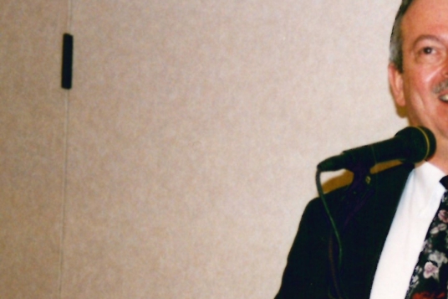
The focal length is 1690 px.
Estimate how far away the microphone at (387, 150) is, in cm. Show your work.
Edges: (321, 161), (436, 149)
True span across the view ≈ 12.9 cm
Apparent span = √((436 - 321)² + (161 - 149)²) = 116 px
Depth = focal length × true span / apparent span = 1690 × 12.9 / 116 = 187.9 cm
